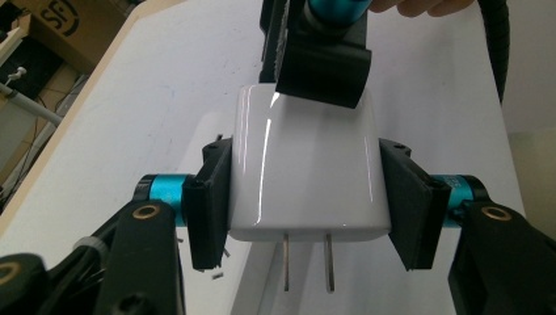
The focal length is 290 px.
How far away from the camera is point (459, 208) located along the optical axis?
0.075 metres

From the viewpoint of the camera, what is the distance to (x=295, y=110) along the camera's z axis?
3.62 inches

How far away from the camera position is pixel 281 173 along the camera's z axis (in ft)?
0.278

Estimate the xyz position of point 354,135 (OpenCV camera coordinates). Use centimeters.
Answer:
(2.4, -0.7, 9.0)

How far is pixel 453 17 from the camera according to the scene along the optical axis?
22.5 centimetres

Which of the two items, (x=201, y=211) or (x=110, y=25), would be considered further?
(x=110, y=25)

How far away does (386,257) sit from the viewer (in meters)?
0.161

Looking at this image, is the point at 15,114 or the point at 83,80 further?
the point at 83,80

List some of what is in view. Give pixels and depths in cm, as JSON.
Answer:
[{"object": "white USB charger", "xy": [304, 171], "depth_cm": 8.6}]

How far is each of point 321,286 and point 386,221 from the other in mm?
103

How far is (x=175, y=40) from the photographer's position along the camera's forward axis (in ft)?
1.354

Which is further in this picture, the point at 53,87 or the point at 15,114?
the point at 53,87

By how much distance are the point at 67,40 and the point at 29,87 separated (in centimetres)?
45.1

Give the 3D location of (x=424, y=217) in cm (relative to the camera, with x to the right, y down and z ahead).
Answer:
(3.5, 1.4, 6.9)

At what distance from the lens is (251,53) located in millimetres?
316

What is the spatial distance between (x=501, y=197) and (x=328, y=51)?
0.129 meters

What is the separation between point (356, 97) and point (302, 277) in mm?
122

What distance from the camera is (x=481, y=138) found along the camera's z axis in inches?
6.73
